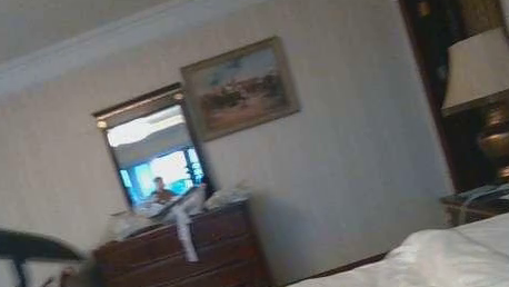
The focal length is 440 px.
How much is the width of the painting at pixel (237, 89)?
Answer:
81.9cm
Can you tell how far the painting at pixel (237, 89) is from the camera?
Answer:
346.0cm
